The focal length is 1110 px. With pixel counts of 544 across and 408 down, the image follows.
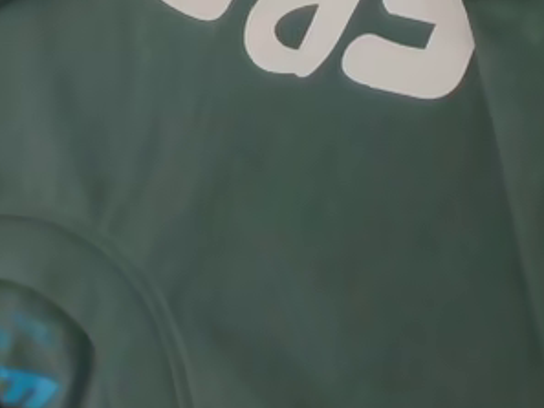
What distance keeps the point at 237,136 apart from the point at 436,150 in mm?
62

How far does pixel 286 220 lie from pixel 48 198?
0.086 meters

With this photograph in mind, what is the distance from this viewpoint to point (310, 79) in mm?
303

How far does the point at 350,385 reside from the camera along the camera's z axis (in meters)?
0.267

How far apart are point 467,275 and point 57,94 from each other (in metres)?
0.155

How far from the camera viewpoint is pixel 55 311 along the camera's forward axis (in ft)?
1.060

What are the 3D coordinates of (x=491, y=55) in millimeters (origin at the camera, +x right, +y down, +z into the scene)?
(54, -36, 272)

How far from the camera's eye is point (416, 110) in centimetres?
28.2

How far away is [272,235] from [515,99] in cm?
7.2

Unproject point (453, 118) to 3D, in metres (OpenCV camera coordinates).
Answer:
(0.045, -0.021, 0.276)

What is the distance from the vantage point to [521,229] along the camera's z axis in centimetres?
25.5

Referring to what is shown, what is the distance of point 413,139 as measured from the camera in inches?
11.04

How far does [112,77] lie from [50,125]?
0.085 feet

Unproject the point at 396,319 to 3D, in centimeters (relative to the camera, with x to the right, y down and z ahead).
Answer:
(3.0, 2.8, 26.7)

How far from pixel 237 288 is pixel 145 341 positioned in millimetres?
31

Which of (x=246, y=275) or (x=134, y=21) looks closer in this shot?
(x=246, y=275)

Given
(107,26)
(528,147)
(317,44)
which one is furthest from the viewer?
(107,26)

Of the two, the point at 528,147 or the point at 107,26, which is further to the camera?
the point at 107,26

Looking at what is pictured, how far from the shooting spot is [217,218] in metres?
0.304

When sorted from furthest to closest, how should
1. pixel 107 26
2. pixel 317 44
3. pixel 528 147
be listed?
pixel 107 26
pixel 317 44
pixel 528 147

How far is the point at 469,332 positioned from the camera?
256 mm

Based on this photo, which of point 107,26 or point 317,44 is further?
point 107,26

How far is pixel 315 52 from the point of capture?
30.5 centimetres
